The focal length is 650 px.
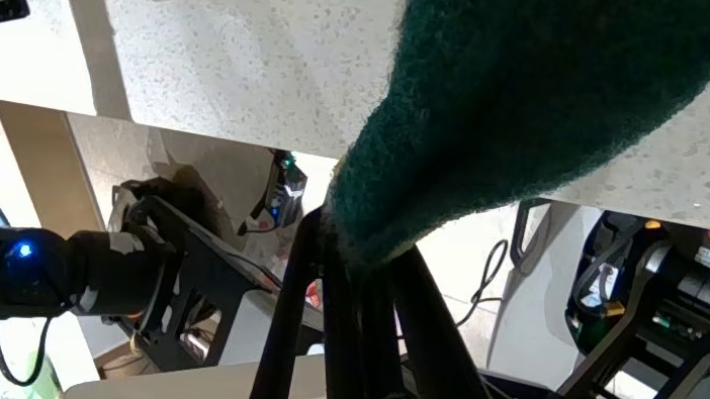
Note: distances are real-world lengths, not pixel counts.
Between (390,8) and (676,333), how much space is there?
0.81 metres

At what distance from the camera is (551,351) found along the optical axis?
3.727 ft

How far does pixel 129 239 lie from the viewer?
635 millimetres

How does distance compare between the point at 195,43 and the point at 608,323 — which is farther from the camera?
the point at 608,323

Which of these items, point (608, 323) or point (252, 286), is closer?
point (252, 286)

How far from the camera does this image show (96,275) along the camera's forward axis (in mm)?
591

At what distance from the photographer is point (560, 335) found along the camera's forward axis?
1.11 m

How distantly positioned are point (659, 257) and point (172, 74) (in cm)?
77.0

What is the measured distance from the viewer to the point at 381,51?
1.042ft

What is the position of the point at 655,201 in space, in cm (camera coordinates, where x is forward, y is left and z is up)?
(24.2, -10.5, -0.1)

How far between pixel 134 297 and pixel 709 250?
0.73 metres

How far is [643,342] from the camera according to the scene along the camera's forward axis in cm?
95.6

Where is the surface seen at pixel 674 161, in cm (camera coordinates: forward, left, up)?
(23.3, -10.6, 1.2)

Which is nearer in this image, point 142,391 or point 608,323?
point 142,391

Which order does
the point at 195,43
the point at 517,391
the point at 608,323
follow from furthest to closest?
the point at 608,323 > the point at 517,391 > the point at 195,43

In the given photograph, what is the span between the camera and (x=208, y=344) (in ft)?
2.03

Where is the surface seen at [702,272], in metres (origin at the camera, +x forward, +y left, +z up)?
(0.929, -0.468, -0.101)

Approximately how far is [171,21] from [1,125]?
2.770 feet

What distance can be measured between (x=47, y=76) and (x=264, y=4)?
0.47 metres

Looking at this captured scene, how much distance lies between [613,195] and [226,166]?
2174 mm

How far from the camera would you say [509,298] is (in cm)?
117.2

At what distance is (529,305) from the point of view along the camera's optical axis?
1139 millimetres

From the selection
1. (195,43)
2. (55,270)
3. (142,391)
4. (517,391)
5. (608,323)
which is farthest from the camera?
(608,323)
